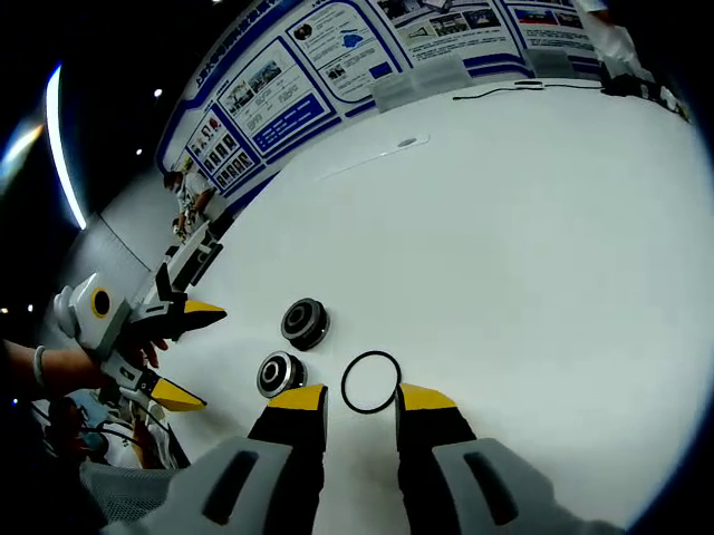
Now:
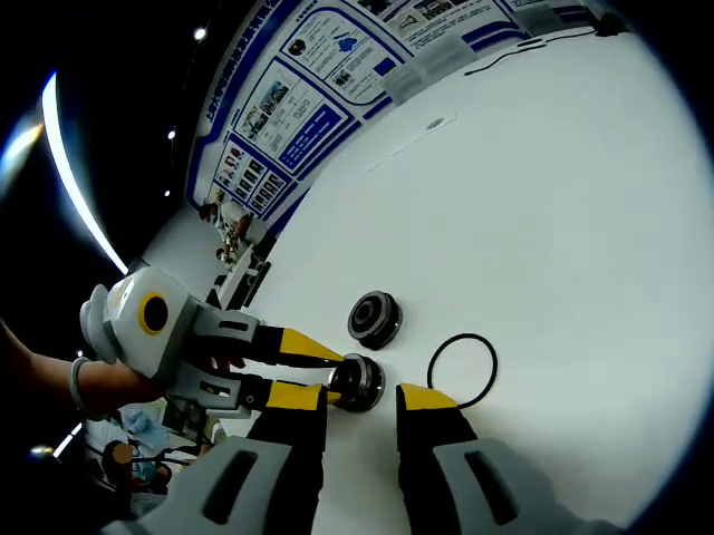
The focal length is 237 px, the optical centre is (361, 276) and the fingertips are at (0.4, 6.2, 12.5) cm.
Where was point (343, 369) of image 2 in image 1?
[271, 364]
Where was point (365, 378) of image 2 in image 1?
[289, 374]
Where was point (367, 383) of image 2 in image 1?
[290, 379]
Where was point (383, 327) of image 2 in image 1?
[311, 331]
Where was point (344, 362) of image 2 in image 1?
[272, 358]
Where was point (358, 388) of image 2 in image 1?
[282, 383]
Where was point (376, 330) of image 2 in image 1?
[304, 333]
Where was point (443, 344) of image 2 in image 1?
[358, 357]
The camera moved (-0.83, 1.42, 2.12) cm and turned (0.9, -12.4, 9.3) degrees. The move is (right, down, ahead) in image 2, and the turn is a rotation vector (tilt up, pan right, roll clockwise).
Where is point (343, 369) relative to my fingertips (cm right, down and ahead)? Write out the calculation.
Match in image 1: (271, 364)
Lens distortion: small
Corrected for the turn = (271, 364) rotated by (-0.9, 12.4, -9.3) degrees = (340, 373)
Parallax in y = 373 − 369 = 4 px, too small to triangulate
Depth ≈ 15.7 cm
Right of the camera ≈ -1.3 cm
Down from the camera ≈ 6.6 cm
Offset = (right, down, depth) − fingertips = (-1.3, 6.6, 15.7) − (0.4, 6.2, 12.5) = (-1.7, 0.4, 3.2) cm
Between the fingers? no
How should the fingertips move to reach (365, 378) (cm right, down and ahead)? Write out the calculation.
Match in image 1: (289, 374)
Lens distortion: small
Corrected for the turn = (289, 374) rotated by (-0.9, 12.4, -9.3) degrees = (358, 381)
Parallax in x = 358 − 365 = -7 px, too small to triangulate
Depth ≈ 14.3 cm
Right of the camera ≈ 0.3 cm
Down from the camera ≈ 6.7 cm
Offset = (right, down, depth) − fingertips = (0.3, 6.7, 14.3) − (0.4, 6.2, 12.5) = (-0.1, 0.5, 1.8) cm
Between the fingers? no
